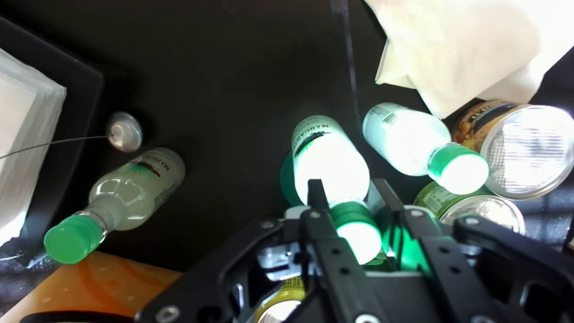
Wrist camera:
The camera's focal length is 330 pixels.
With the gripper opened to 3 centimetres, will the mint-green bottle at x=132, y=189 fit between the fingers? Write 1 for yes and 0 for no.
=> 0
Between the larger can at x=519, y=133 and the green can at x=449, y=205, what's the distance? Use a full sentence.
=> A string stretched from the larger can at x=519, y=133 to the green can at x=449, y=205 would measure 0.085 metres.
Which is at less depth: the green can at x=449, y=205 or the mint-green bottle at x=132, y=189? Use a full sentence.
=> In the comparison between the green can at x=449, y=205 and the mint-green bottle at x=132, y=189, the closer to the camera is the mint-green bottle.
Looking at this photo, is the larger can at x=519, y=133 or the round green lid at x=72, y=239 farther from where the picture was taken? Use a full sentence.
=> Between the larger can at x=519, y=133 and the round green lid at x=72, y=239, the more distant from the lens is the larger can.
